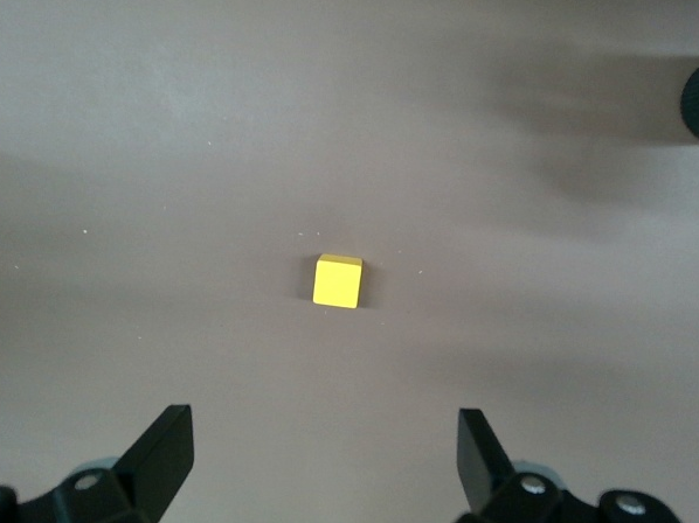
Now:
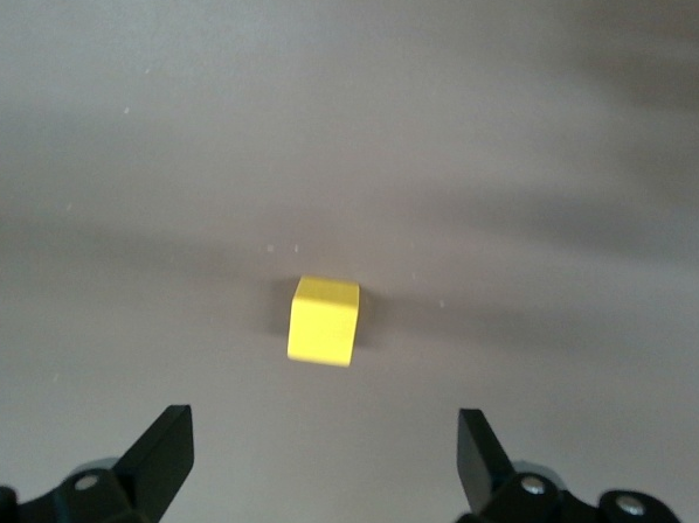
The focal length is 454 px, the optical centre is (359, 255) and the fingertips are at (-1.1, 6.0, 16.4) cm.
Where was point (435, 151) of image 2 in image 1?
[411, 165]
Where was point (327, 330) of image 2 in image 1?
[341, 282]
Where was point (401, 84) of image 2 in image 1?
[386, 122]
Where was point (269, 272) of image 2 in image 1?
[298, 251]
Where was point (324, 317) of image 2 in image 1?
[338, 272]
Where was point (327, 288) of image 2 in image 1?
[340, 258]
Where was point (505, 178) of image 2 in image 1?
[460, 182]
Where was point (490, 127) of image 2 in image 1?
[446, 149]
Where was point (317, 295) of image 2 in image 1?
[334, 260]
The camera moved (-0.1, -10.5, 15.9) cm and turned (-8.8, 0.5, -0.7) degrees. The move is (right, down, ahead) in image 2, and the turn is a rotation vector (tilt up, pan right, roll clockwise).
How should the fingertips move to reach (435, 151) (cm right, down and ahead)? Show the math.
In image 1: (411, 165)
Lens distortion: small
Corrected for the turn = (411, 165) rotated by (8.8, -0.5, 0.7) degrees = (411, 90)
Disparity in y = 90 - 151 = -61 px
Pixels from centre = 90 - 255 = -165 px
Depth = (focal length · move down - pixels from centre · move ahead) / disparity = (454 · (-10.5) - (-165) · 15.9) / (-61) = (-4767 - (-2623.5)) / (-61) = -2143.5 / (-61) = 35.1 cm
Right of the camera = (x - centre x) · depth / focal length = (435 - 359) · 35.1 / 454 = 5.9 cm
Down from the camera = (y - centre y) · depth / focal length = (151 - 255) · 35.1 / 454 = -8.0 cm
Offset = (right, down, depth) - fingertips = (5.9, -8.0, 35.1) - (-1.1, 6.0, 16.4) = (7.0, -14.0, 18.7) cm
If I closed now, would that point be between the fingertips? no
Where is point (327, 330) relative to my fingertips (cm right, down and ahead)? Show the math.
In image 1: (341, 282)
Lens distortion: small
Corrected for the turn = (341, 282) rotated by (8.8, -0.5, 0.7) degrees = (337, 212)
Disparity in y = 212 - 330 = -118 px
Pixels from centre = 212 - 255 = -43 px
Depth = (focal length · move down - pixels from centre · move ahead) / disparity = (454 · (-10.5) - (-43) · 15.9) / (-118) = (-4767 - (-683.7)) / (-118) = -4083.3 / (-118) = 34.6 cm
Right of the camera = (x - centre x) · depth / focal length = (327 - 359) · 34.6 / 454 = -2.4 cm
Down from the camera = (y - centre y) · depth / focal length = (330 - 255) · 34.6 / 454 = 5.7 cm
Offset = (right, down, depth) - fingertips = (-2.4, 5.7, 34.6) - (-1.1, 6.0, 16.4) = (-1.3, -0.3, 18.2) cm
If I closed now, would that point be between the fingertips? no
